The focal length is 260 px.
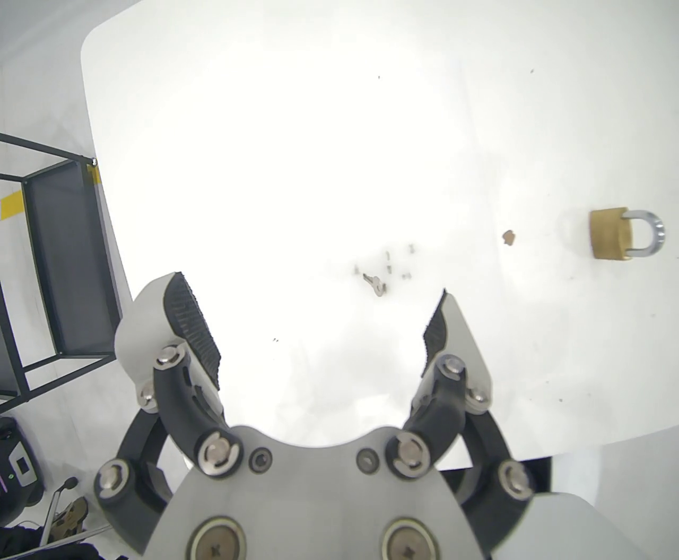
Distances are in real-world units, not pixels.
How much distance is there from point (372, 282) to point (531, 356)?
17.6cm

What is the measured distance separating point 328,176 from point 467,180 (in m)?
0.130

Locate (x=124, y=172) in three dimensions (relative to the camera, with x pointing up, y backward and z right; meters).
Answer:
(0.126, -0.278, -0.225)

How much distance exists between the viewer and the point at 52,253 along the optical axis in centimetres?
97.6

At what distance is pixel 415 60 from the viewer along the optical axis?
221 mm

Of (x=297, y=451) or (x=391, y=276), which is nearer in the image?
(x=297, y=451)

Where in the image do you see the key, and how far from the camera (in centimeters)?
[375,283], 25.5 centimeters

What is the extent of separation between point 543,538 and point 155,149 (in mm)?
622

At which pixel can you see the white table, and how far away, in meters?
[266, 133], 0.250 meters

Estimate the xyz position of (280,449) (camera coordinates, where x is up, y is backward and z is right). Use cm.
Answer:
(-4.0, -6.0, -1.0)

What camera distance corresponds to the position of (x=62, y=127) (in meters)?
1.070

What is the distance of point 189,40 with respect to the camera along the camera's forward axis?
0.247 m

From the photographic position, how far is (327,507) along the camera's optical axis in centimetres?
5.1

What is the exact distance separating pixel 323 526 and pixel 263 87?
0.317 m

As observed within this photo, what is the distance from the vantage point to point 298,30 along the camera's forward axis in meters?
0.231

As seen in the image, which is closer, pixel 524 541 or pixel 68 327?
pixel 524 541

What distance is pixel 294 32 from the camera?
0.761 ft

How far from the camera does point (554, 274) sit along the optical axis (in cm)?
23.0

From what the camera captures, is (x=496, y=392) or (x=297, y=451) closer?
(x=297, y=451)
